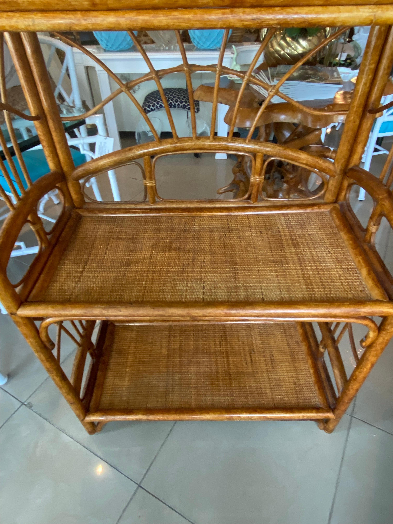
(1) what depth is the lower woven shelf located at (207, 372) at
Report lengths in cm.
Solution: 141.9 centimeters
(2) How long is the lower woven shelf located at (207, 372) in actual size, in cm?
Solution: 72.5 centimeters
